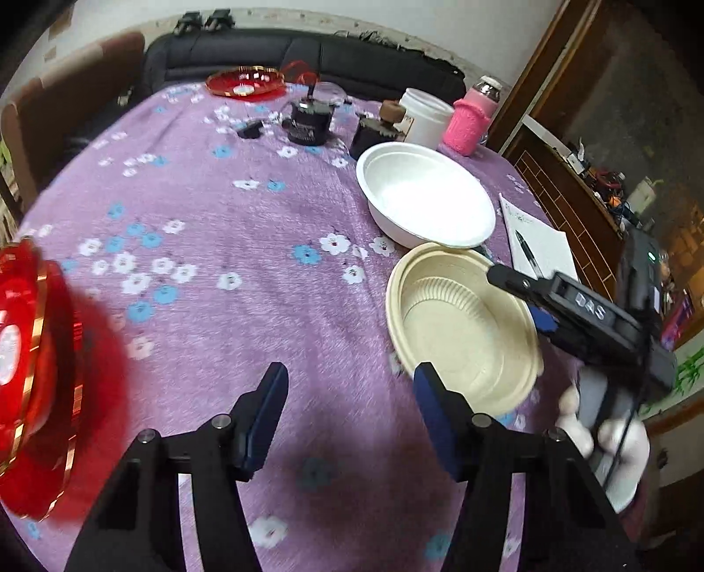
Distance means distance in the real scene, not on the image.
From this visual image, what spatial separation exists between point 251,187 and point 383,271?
0.541 feet

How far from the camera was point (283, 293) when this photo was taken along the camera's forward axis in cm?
20.6

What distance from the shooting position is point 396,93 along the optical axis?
1090 mm

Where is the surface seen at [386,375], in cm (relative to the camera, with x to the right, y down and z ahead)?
(2.7, 5.9, 19.3)

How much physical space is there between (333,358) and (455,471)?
134mm

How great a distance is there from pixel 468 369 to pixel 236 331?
191mm

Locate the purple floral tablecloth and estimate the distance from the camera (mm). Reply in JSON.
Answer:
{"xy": [247, 281], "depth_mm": 202}

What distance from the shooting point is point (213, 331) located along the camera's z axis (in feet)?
0.568

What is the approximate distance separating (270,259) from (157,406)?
5.79 inches

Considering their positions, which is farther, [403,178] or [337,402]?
[403,178]

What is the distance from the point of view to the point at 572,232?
76.4cm

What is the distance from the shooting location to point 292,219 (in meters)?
0.248

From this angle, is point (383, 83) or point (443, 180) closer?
point (443, 180)

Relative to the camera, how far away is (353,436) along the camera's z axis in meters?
0.163

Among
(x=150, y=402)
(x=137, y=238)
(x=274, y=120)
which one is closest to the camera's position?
(x=150, y=402)

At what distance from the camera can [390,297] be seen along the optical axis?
18.4 centimetres

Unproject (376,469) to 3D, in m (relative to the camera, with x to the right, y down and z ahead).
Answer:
(0.017, 0.116, 0.154)

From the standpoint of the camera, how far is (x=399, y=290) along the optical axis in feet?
0.622
